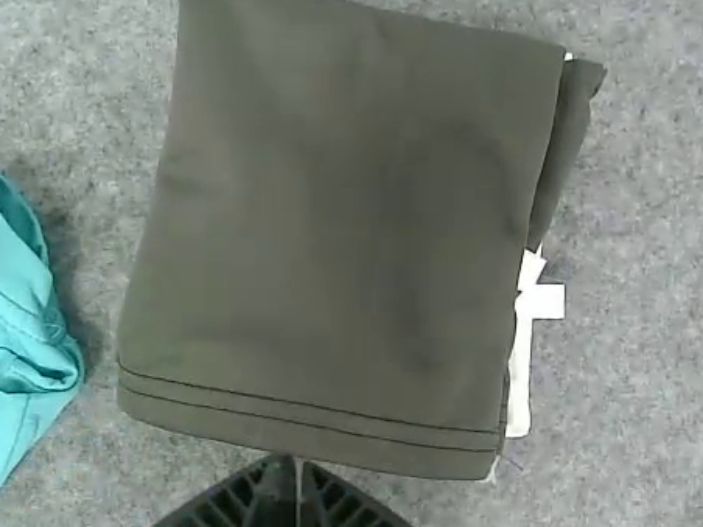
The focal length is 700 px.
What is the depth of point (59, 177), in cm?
29.1
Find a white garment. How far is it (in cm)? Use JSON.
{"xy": [526, 325], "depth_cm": 27.4}
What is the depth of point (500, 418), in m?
0.263
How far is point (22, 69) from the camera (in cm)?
29.0
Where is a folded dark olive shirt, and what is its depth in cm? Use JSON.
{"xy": [344, 223], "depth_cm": 25.6}
